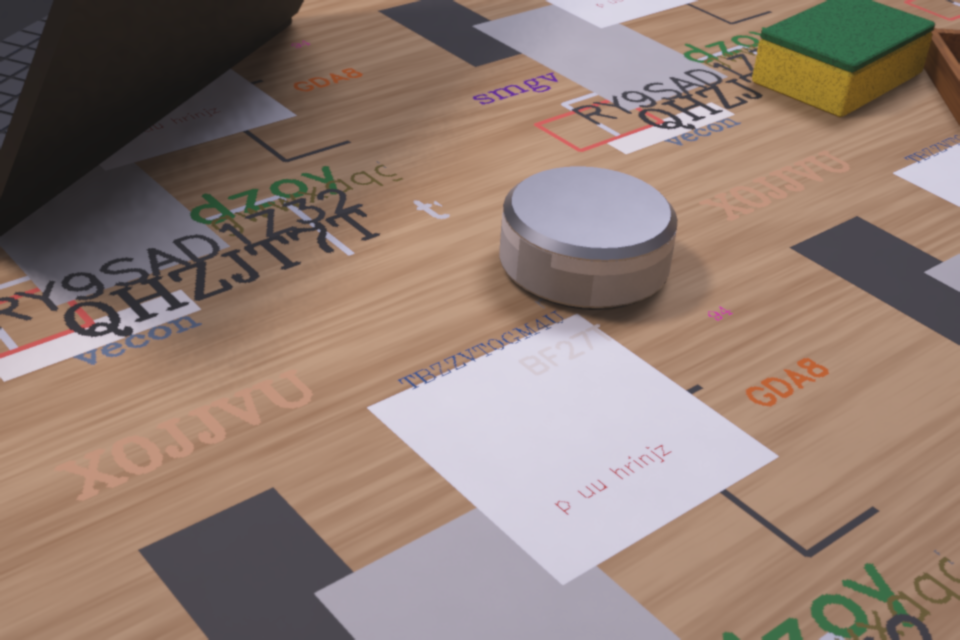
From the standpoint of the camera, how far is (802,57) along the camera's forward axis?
79.8cm

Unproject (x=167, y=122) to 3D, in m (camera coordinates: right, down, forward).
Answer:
(-0.180, -0.114, 0.743)

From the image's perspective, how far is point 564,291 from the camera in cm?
60.4

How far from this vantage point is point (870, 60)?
0.788 m

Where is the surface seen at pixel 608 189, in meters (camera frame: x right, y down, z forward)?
(0.064, -0.065, 0.637)

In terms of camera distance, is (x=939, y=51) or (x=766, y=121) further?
(x=939, y=51)

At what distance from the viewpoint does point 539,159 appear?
0.732 m

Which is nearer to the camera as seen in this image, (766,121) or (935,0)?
(766,121)

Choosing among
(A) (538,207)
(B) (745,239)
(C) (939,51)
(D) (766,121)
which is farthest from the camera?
(C) (939,51)

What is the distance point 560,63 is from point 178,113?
0.818 ft

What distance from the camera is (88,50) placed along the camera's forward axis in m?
0.576

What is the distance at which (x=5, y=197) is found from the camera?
607 millimetres

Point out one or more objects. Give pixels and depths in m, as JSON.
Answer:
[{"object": "sponge", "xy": [842, 53], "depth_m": 0.788}]

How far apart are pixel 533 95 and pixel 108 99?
10.63 inches

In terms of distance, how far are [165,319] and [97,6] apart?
0.460 feet

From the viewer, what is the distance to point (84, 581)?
45.7cm

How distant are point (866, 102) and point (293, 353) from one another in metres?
0.432

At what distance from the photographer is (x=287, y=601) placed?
0.455 meters
